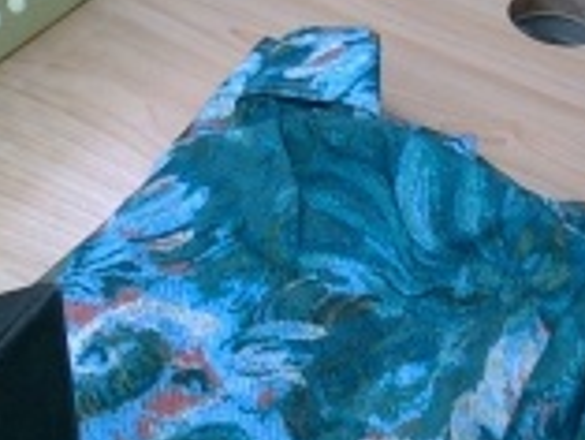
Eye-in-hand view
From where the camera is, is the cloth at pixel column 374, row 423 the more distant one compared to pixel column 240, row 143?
No
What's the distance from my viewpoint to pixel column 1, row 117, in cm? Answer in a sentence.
In camera coordinates, pixel column 1, row 117 has a depth of 35.3 cm.
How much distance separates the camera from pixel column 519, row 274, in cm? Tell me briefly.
Pixel column 519, row 274 sits 24.2 cm from the camera.
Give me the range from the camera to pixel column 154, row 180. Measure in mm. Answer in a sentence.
From the lens, pixel column 154, row 180 is about 288 mm away.
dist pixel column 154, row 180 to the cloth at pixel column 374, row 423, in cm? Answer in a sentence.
Measured in 3D, the distance from pixel column 154, row 180 to the cloth at pixel column 374, row 423 is 11.6 cm.
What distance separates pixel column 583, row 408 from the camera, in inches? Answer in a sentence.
From the viewpoint of this photo, pixel column 583, row 408 is 8.5 in away.
